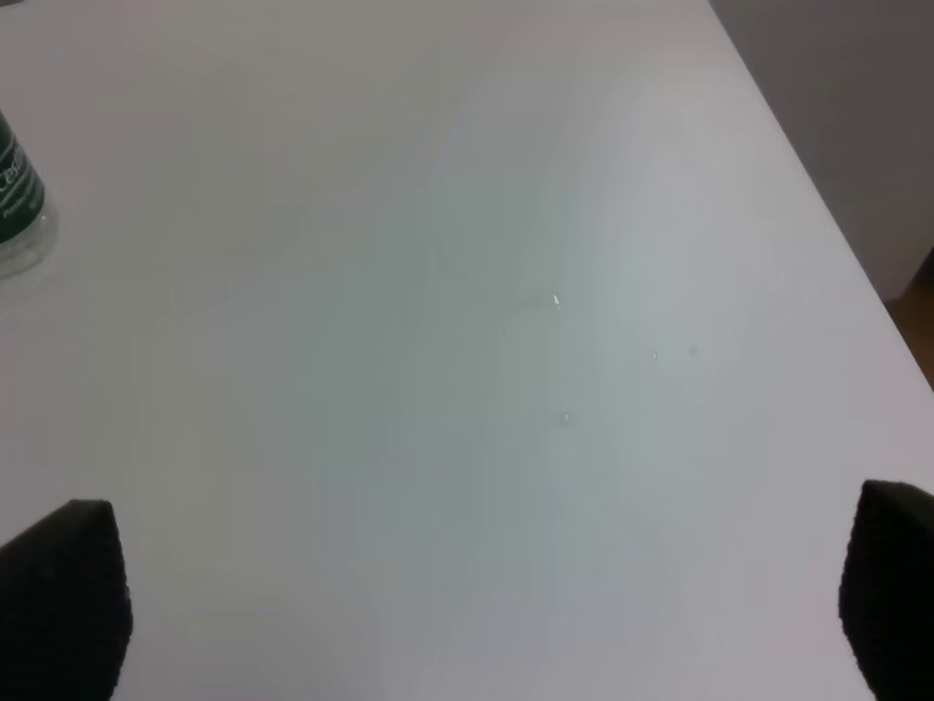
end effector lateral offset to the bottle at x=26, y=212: 22.4 cm left
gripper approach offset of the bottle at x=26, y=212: 34.5 cm
